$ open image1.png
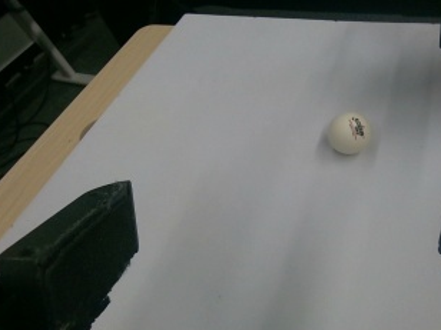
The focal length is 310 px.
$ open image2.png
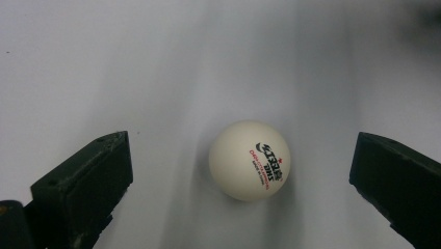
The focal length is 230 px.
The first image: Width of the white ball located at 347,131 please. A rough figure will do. Best guess: 4 cm.
